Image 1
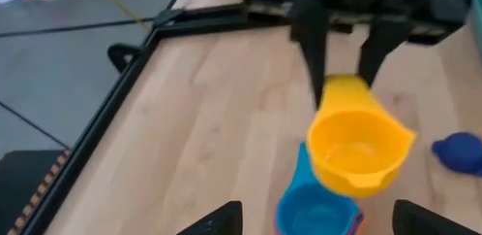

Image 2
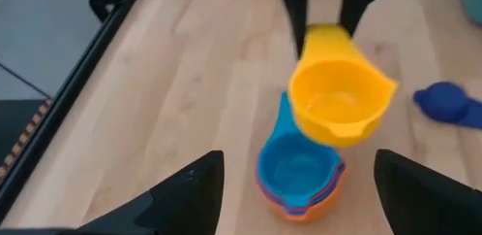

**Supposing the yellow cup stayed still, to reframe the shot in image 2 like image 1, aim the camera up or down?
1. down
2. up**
2. up

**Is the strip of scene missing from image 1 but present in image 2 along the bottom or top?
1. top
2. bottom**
2. bottom

